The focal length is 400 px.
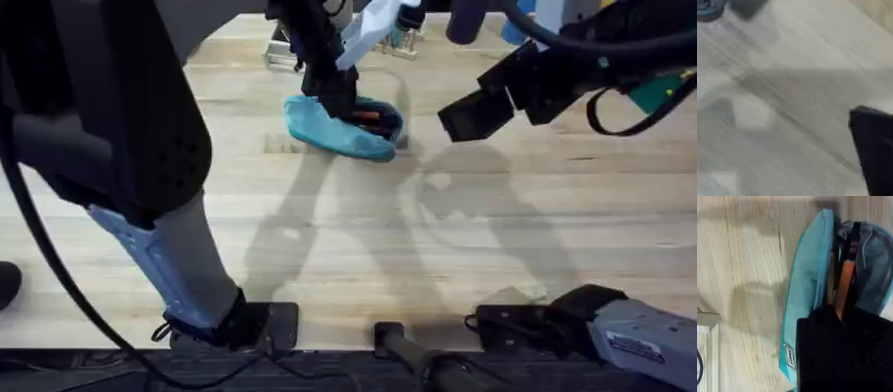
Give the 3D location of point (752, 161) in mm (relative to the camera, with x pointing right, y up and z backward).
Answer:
(-44, -66, -416)

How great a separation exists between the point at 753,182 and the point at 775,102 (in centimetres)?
8.6

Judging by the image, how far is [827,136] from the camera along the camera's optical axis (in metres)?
0.424

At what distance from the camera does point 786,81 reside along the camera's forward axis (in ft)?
1.361

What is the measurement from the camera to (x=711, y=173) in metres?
0.412

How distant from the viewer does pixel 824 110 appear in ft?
1.384

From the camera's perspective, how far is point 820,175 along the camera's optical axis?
42.7cm

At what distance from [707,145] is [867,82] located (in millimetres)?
178

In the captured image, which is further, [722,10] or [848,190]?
[848,190]

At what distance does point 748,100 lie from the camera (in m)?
0.411

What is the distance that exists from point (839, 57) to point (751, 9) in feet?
0.338

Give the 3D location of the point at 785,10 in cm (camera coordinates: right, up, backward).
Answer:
(-1.0, 8.9, -40.9)

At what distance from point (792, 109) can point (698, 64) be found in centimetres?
10.7

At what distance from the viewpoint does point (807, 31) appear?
0.414 m

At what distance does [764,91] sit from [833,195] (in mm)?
130

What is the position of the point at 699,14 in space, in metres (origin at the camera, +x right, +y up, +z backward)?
(-0.086, 0.075, -0.355)

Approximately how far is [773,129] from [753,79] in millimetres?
55

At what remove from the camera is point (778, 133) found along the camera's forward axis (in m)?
0.418

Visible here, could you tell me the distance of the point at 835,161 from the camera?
1.402 feet
